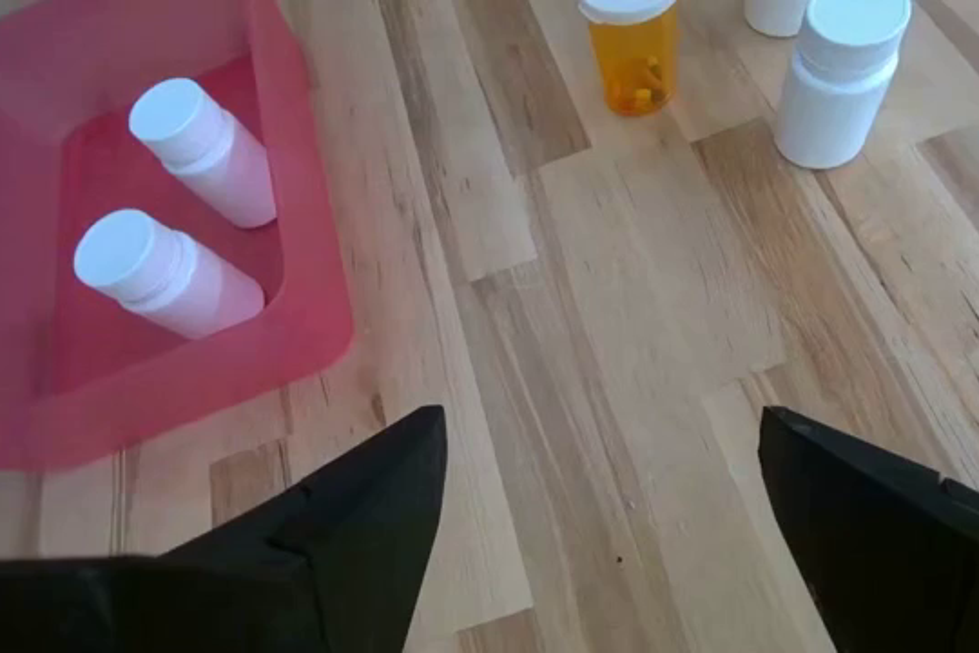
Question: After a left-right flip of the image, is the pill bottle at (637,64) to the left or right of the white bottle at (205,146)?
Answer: left

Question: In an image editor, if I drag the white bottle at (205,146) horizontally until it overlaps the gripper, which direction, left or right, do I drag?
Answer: right

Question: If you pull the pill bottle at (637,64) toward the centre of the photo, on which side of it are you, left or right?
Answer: left

